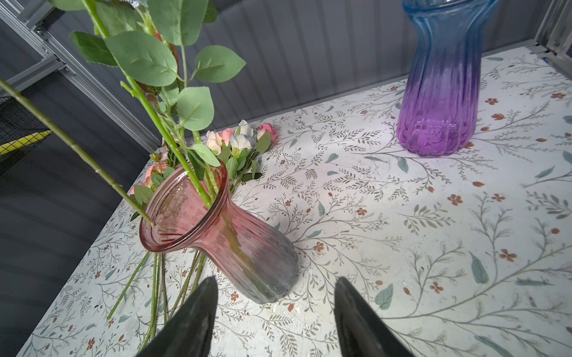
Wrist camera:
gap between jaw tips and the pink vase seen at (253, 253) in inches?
5.8
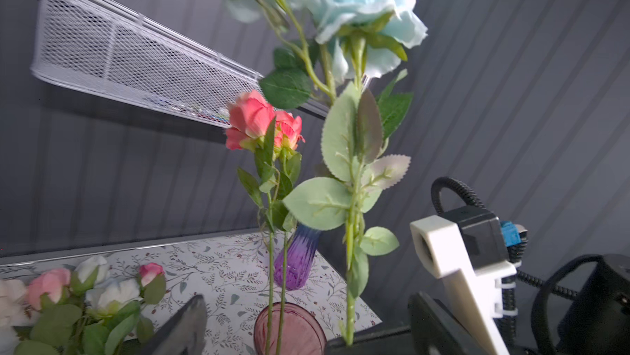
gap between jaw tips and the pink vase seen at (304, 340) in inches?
11.2
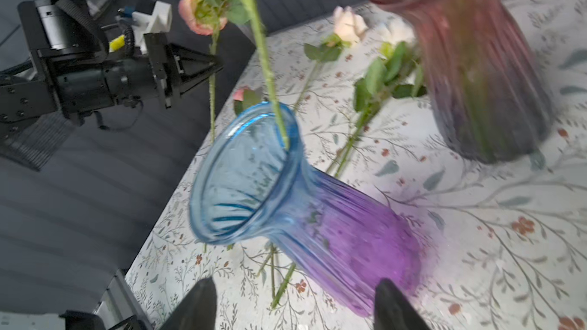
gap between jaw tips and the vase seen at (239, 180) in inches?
5.7
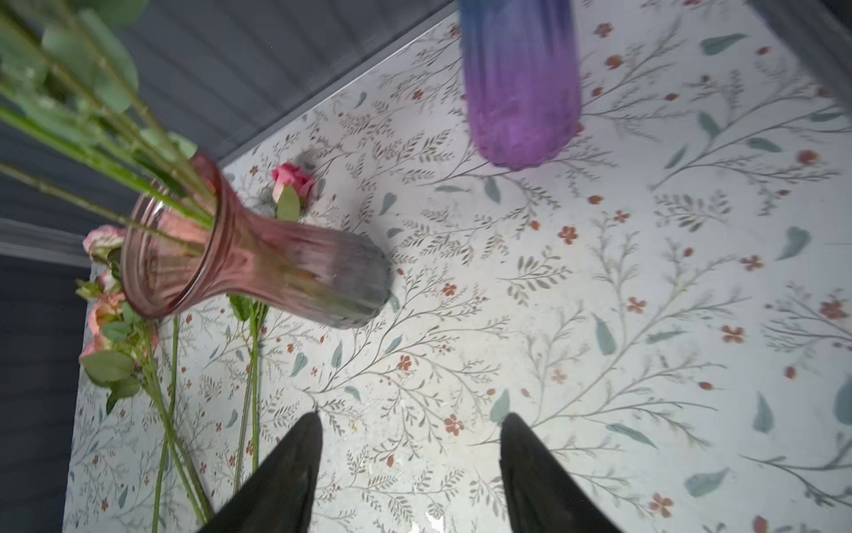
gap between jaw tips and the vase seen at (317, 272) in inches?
7.1
